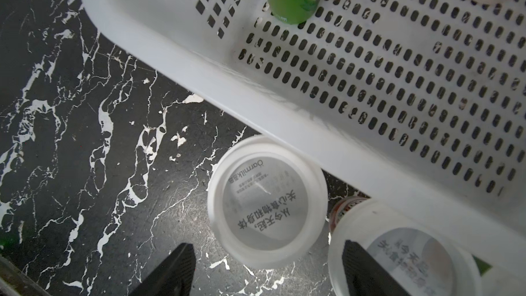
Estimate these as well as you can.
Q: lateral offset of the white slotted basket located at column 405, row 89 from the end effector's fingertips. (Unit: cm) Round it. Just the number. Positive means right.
12
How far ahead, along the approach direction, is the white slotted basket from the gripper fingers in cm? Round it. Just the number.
11
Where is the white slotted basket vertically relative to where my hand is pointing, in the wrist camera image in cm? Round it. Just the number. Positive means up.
5
